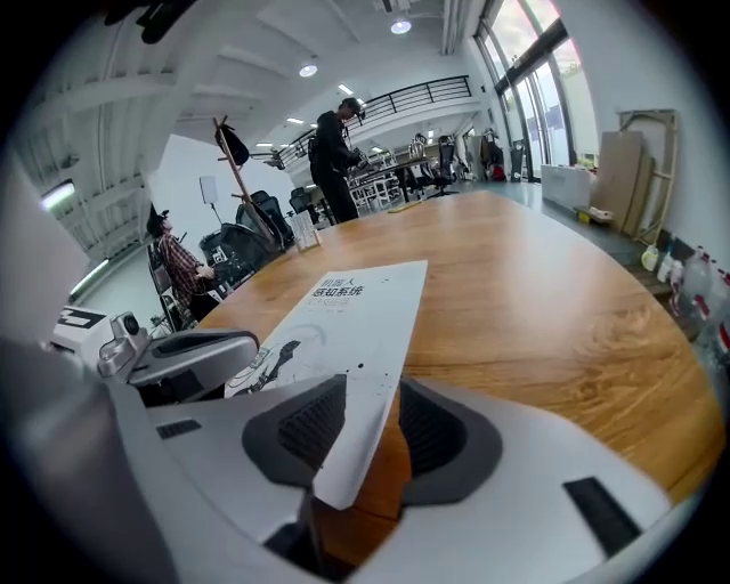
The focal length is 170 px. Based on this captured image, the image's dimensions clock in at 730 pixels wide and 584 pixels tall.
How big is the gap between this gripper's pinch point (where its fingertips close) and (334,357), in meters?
0.059

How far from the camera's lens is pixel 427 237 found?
0.344m

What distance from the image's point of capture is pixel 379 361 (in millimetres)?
142

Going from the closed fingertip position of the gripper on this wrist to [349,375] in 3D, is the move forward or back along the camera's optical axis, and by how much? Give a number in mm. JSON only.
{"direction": "forward", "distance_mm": 31}

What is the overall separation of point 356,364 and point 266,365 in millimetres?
114

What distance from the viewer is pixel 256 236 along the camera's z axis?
2.598ft

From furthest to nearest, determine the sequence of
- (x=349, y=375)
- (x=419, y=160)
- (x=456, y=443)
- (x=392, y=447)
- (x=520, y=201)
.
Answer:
1. (x=520, y=201)
2. (x=419, y=160)
3. (x=349, y=375)
4. (x=392, y=447)
5. (x=456, y=443)

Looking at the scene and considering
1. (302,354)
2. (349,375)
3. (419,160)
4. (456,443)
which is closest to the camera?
(456,443)

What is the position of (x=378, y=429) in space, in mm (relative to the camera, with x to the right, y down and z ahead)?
(6, 91, 96)

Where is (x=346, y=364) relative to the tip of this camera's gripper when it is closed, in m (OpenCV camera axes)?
(-0.014, 0.012, 0.042)

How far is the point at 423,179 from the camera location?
2.337m

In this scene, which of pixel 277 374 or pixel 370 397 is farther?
pixel 277 374

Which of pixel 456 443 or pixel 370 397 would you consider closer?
pixel 456 443

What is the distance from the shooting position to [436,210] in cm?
52.6

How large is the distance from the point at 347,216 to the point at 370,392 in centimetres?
173.1

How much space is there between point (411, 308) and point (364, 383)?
0.093 m

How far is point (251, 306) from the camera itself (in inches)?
14.13

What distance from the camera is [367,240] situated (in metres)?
0.461

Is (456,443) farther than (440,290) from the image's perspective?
No

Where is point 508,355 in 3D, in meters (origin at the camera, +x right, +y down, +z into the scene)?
(0.105, 0.048, 0.106)

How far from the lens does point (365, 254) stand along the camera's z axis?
369 mm

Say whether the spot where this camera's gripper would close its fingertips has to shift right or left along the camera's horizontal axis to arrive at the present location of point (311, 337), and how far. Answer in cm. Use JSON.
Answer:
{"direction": "left", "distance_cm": 6.0}

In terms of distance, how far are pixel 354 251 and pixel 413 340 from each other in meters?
0.313

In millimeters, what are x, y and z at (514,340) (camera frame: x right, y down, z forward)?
(117, 39, 112)

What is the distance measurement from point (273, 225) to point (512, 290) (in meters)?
1.051

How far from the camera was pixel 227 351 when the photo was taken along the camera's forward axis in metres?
0.104

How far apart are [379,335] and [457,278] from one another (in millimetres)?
123
